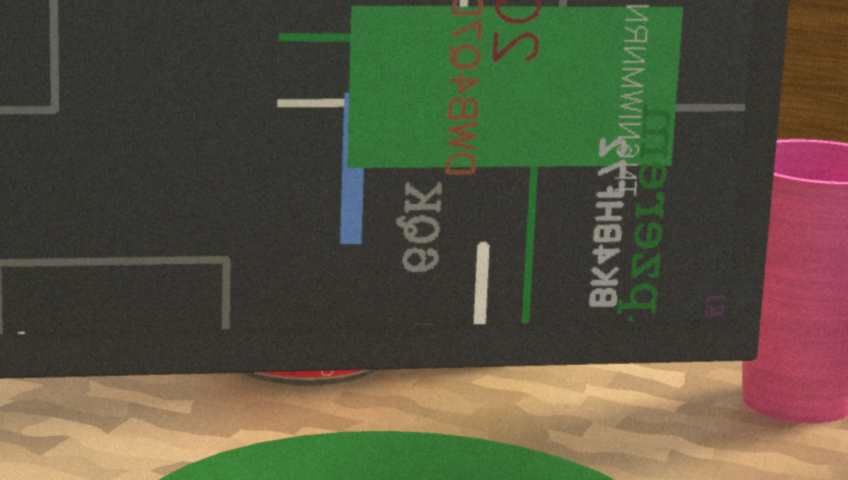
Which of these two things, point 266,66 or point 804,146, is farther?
point 804,146

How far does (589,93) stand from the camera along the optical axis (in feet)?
1.717

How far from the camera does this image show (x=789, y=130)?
6.010 feet

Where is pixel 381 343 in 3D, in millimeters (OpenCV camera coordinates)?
(-10, 25, 535)

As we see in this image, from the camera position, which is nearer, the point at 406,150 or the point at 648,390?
the point at 406,150

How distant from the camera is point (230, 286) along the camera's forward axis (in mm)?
523

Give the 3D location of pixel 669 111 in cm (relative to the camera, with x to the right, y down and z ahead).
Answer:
(5.9, -3.1, 52.8)

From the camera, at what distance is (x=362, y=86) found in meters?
0.514

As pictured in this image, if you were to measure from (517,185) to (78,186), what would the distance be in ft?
0.343

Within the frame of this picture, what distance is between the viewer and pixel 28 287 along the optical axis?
515mm

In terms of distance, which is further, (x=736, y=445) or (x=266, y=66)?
(x=736, y=445)

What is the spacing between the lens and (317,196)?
0.520m

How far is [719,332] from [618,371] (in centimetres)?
38.5

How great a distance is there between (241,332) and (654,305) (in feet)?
0.336

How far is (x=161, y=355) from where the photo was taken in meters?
0.526

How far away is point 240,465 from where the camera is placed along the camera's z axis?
0.783m

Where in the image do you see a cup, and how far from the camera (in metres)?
(804,289), 0.863 metres

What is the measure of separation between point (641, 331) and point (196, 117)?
12.4cm
